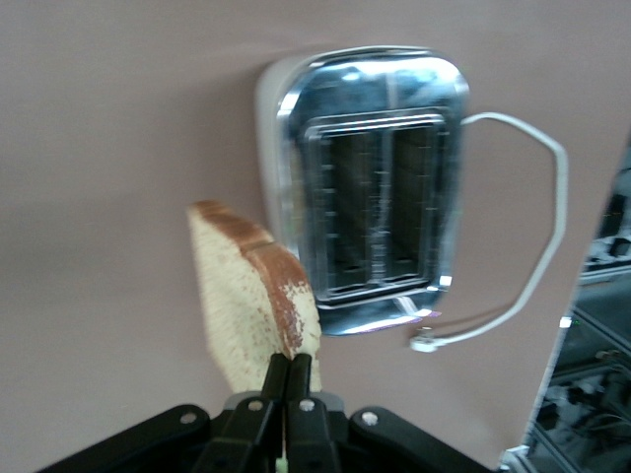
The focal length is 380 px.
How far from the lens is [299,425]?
107 millimetres

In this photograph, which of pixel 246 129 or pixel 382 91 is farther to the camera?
pixel 246 129

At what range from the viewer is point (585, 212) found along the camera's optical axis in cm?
62.5

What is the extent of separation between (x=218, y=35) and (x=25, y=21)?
0.173 meters

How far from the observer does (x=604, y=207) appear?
631 mm

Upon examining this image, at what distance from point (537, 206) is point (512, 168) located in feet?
0.301

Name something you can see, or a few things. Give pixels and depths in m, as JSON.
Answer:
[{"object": "bread", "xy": [247, 304], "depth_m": 0.180}, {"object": "toaster", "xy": [369, 177], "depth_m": 0.315}]

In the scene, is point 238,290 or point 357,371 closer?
point 238,290

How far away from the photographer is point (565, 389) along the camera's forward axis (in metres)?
2.048

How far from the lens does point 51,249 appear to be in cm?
43.8

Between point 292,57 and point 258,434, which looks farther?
point 292,57

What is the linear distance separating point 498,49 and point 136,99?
1.422 feet

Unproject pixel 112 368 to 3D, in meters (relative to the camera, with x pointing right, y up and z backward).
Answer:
(-0.282, -0.179, -0.520)

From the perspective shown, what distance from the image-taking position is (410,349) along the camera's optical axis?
650mm

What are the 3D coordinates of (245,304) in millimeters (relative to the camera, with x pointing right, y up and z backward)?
(-35, -32, -182)

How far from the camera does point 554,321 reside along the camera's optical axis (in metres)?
0.719

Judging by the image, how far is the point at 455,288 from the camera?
61.8 centimetres

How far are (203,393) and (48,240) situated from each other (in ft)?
1.001
